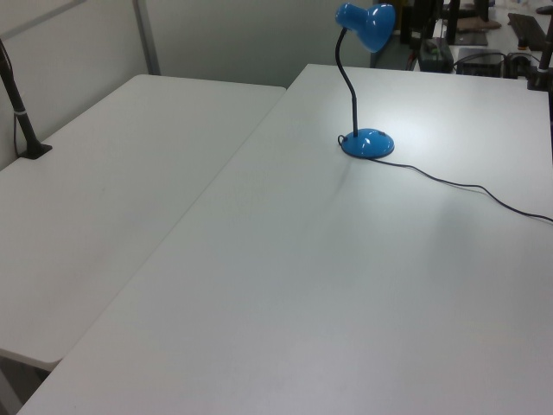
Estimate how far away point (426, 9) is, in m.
0.988
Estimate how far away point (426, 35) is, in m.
1.117
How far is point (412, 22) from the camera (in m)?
1.005
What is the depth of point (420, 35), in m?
1.032
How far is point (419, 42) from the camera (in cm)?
104.1
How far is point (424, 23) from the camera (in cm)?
101.8
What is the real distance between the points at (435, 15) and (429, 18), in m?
0.080
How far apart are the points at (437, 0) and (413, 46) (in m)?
0.094
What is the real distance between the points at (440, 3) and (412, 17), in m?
0.088
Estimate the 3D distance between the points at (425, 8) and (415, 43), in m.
0.074
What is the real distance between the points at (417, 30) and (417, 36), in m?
0.018
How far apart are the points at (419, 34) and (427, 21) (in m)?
0.028
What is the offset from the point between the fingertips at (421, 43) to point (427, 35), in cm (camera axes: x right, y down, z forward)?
2.1, -2.5, 2.9
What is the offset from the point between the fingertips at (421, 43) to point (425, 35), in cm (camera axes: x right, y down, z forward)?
1.8, -2.6, 3.1
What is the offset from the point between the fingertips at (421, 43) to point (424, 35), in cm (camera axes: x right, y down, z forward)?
1.6, -2.8, 3.1
